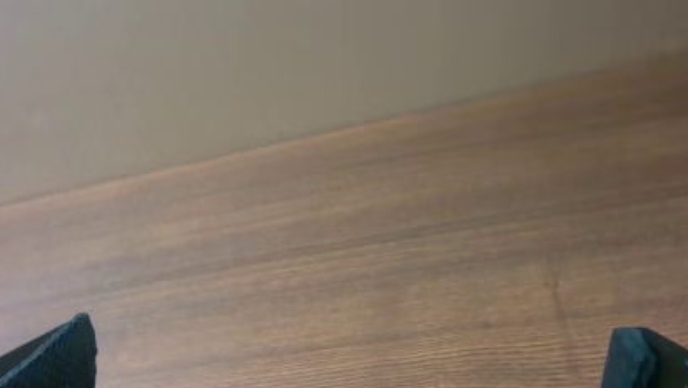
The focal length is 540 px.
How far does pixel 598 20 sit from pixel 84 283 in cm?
56.7

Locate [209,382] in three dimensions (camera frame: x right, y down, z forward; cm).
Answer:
(-8.5, 11.9, 35.6)

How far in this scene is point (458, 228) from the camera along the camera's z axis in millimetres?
416

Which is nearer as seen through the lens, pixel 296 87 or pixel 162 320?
pixel 162 320

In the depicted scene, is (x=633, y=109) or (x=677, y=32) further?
(x=677, y=32)

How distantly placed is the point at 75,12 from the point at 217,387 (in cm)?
45.4

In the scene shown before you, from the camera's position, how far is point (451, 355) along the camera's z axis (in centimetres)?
32.0

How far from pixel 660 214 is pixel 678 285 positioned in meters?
0.069

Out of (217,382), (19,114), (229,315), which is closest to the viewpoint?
(217,382)

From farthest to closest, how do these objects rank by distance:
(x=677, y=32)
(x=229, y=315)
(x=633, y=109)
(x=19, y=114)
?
1. (x=19, y=114)
2. (x=677, y=32)
3. (x=633, y=109)
4. (x=229, y=315)

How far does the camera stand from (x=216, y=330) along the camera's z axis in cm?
39.8

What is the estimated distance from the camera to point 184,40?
59.6cm

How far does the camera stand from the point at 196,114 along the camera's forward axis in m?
0.643

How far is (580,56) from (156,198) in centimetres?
49.4

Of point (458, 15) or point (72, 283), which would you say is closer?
point (72, 283)

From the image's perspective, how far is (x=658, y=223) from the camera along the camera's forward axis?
0.360 metres

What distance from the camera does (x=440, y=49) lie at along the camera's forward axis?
22.73 inches

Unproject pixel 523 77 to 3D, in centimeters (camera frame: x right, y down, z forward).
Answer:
(19.9, -12.9, 58.6)

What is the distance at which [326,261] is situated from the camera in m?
0.428

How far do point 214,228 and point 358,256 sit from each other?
0.546 feet

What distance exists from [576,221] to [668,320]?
102 mm

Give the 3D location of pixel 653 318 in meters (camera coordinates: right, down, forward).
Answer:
(0.172, 0.069, 0.300)

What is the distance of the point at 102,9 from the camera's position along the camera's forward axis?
22.98 inches
